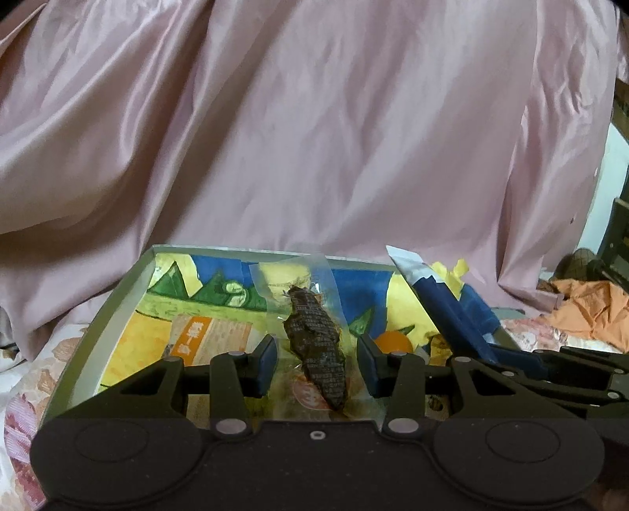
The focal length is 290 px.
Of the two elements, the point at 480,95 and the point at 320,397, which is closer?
the point at 320,397

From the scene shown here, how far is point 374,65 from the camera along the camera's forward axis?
29.7 cm

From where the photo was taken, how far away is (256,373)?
0.328 feet

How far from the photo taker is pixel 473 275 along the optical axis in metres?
0.51

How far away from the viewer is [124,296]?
0.22 m

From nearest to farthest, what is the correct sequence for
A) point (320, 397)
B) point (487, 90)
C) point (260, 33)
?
point (320, 397) < point (260, 33) < point (487, 90)

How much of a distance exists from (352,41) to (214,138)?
0.22 meters

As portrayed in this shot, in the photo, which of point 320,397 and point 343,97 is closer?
point 320,397

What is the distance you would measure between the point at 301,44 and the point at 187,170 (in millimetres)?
220

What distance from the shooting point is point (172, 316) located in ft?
0.79

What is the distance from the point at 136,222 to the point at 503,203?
60.5 centimetres

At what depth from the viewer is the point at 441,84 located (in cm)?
29.0

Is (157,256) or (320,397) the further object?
(157,256)

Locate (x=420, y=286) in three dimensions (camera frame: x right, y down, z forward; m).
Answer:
(0.070, 0.011, 0.192)

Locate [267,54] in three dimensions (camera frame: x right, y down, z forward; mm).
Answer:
(-64, -276, 297)

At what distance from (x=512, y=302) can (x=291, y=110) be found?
0.50m

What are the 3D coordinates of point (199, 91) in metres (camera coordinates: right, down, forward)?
(-0.103, -0.157, 0.207)

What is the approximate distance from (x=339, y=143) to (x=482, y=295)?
0.36 m

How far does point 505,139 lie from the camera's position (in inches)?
15.29

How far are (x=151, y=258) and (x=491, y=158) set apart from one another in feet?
1.65

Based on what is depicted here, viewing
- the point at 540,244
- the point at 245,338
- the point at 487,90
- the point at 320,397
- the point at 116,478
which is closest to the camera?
the point at 116,478

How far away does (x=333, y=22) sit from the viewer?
0.931 feet

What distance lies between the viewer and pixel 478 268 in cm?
51.1
